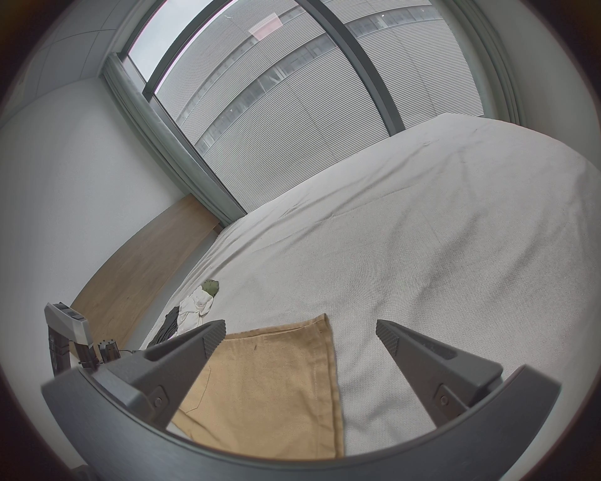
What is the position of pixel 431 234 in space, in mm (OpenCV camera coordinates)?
(215, -12, 220)

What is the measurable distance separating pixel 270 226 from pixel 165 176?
133.7 cm

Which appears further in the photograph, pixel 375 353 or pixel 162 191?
pixel 162 191

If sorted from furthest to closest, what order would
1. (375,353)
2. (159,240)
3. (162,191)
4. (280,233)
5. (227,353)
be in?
(162,191) → (159,240) → (280,233) → (227,353) → (375,353)

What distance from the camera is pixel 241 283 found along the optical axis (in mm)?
479

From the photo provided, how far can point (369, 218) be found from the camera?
352 mm

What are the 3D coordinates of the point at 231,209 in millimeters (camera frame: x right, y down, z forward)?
(-605, -279, 1364)

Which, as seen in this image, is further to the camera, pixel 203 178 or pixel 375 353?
pixel 203 178

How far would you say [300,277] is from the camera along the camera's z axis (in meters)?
0.341

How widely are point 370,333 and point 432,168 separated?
1.446 feet

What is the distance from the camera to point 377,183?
44.5cm

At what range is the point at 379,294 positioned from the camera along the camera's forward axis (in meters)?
0.210

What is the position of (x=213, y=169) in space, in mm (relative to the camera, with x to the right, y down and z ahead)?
(-768, -638, 1269)

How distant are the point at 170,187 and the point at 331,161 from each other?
4.640 ft

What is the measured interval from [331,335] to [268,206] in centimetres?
97.6

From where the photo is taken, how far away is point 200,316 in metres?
0.466

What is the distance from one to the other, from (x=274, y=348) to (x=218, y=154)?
57.53 inches

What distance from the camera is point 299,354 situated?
0.679 feet

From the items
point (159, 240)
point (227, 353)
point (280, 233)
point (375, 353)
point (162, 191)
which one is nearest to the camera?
point (375, 353)

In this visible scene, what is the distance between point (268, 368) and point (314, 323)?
0.353 feet

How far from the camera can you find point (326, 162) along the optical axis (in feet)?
3.552

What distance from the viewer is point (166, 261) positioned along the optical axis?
93.8 cm

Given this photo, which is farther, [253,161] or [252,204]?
[252,204]
